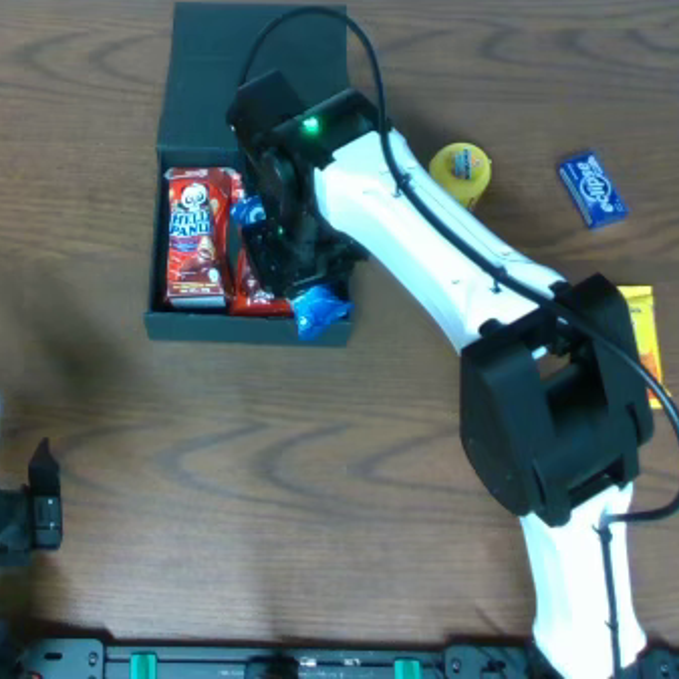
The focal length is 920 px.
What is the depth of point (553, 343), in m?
0.539
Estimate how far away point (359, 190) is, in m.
0.590
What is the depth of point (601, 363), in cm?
50.4
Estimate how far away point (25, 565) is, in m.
0.645
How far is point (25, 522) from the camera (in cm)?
62.6
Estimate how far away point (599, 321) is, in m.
0.495
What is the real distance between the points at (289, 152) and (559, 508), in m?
0.288
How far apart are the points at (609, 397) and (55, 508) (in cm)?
36.9
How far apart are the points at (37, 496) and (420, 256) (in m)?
0.311
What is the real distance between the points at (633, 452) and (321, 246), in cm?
29.7
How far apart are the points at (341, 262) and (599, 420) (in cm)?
30.9
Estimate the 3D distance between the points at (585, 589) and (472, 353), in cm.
21.3
